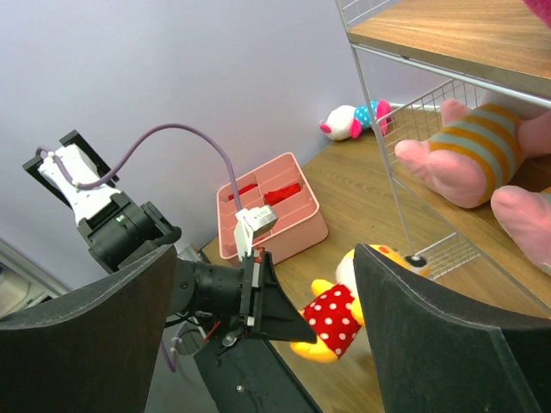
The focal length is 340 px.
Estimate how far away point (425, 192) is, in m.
0.356
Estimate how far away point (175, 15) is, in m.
0.750
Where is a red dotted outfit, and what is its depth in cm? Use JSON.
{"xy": [328, 313], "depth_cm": 42.4}
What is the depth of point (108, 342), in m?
0.091
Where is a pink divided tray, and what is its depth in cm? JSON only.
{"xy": [301, 228], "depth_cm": 69.3}
